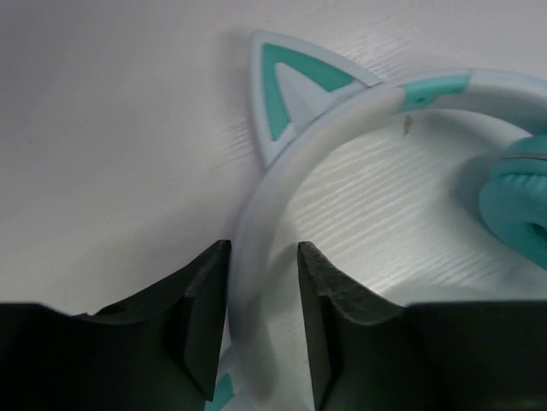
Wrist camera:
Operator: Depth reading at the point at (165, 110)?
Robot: 5.5 inches
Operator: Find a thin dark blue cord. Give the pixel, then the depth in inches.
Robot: I don't see the thin dark blue cord anywhere in the frame.
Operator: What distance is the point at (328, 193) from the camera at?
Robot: 5.9 inches
